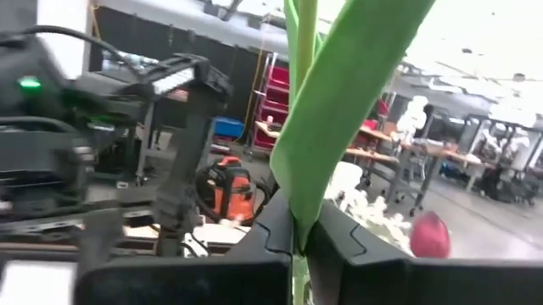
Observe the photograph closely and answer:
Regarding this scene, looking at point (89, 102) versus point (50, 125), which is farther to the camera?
point (89, 102)

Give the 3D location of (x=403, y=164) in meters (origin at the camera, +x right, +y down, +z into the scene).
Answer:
(1.651, 0.136, 3.470)

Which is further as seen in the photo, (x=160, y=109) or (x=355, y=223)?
(x=160, y=109)

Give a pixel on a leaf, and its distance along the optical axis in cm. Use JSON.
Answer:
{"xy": [304, 191], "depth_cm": 8.0}

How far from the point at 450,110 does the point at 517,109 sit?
0.988m

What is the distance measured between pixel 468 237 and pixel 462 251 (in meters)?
0.502

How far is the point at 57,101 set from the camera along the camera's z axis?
25.9cm

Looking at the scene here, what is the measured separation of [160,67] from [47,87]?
17.9 centimetres

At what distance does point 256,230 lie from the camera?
7.2 cm

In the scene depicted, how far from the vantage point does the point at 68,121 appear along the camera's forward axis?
0.272 metres

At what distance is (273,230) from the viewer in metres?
0.071

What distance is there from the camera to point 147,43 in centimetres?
402.4

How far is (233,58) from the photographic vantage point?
13.931 feet

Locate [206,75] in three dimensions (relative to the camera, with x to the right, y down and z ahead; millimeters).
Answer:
(-121, -143, 500)

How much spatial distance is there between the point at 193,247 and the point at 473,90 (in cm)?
550.7

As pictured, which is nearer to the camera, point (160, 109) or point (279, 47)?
point (160, 109)

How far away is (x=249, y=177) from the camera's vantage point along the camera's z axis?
2.212 m

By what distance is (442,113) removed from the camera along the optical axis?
477.7 centimetres
